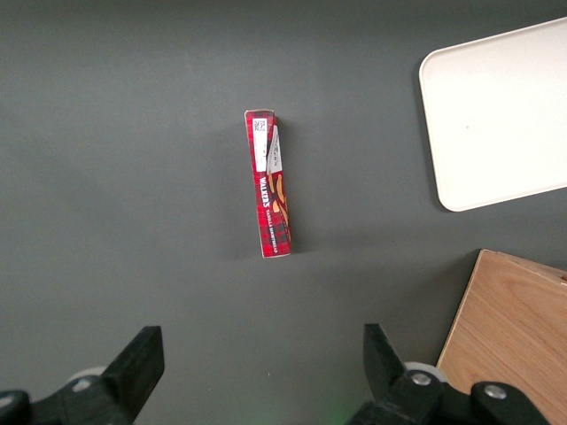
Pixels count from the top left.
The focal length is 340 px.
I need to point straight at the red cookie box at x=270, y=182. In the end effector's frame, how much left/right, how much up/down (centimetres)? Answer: Left by 0.9 centimetres; up by 4.4 centimetres.
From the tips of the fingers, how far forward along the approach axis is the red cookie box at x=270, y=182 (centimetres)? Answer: 36.1 centimetres.
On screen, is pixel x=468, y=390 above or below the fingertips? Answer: Below.
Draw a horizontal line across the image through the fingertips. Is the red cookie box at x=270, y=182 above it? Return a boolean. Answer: True.
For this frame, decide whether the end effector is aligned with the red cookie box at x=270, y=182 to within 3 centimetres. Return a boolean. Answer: False
